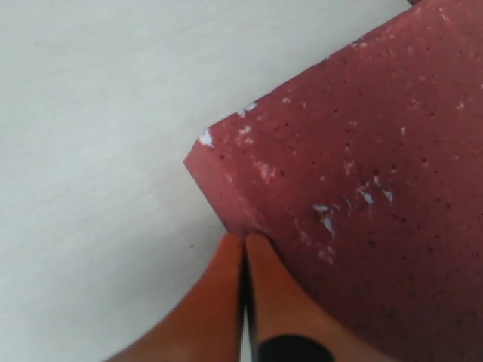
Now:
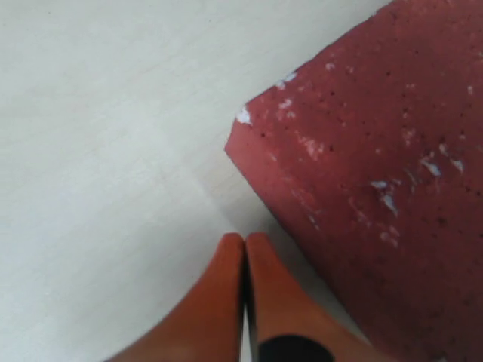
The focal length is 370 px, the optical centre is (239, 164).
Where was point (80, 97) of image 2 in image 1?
[113, 39]
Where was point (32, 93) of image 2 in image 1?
[68, 28]
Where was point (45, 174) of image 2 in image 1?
[77, 103]
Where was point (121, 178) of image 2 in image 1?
[146, 116]
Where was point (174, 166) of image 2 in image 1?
[194, 112]
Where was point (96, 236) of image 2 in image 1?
[120, 165]
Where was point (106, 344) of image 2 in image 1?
[123, 260]
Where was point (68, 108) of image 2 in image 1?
[102, 46]
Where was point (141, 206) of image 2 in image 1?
[162, 143]
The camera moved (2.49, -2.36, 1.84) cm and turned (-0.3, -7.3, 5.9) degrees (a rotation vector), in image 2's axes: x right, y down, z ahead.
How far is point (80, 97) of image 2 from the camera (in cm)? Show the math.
Same point in image 1: (113, 39)
Lens distortion: small
With the camera's turn undone = (113, 39) rotated by (0.3, 7.3, -5.9) degrees = (152, 52)
Parallax in x = 152 - 80 = 72 px
Pixels from centre = 152 - 239 = -87 px
Depth = (focal length * move right - pixels from centre * move ahead) / parallax = (370 * 2.49 - (-87) * 1.84) / 72 = (921.3 - (-160.08)) / 72 = 1081.38 / 72 = 15.0 cm
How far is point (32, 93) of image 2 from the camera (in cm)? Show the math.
Same point in image 1: (68, 28)
Lens distortion: small
With the camera's turn undone = (68, 28) rotated by (0.3, 7.3, -5.9) degrees = (110, 48)
Parallax in x = 110 - 32 = 78 px
Pixels from centre = 110 - 239 = -129 px
Depth = (focal length * move right - pixels from centre * move ahead) / parallax = (370 * 2.49 - (-129) * 1.84) / 78 = (921.3 - (-237.36)) / 78 = 1158.66 / 78 = 14.9 cm
